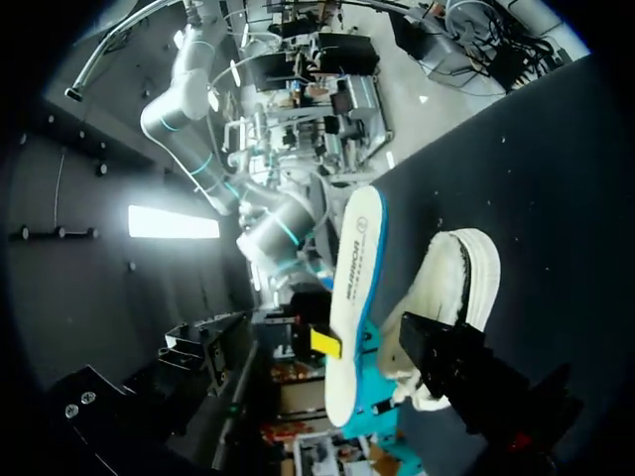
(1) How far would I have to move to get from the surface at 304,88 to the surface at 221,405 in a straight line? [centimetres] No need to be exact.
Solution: It's about 458 centimetres.
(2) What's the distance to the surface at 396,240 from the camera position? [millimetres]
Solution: 386 millimetres, roughly.
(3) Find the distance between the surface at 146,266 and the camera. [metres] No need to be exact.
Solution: The camera is 2.19 metres from the surface at 146,266.
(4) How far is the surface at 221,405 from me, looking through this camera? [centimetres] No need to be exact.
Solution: Depth: 235 centimetres.
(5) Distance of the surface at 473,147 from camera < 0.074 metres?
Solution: no
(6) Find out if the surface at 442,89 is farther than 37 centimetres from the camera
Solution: yes
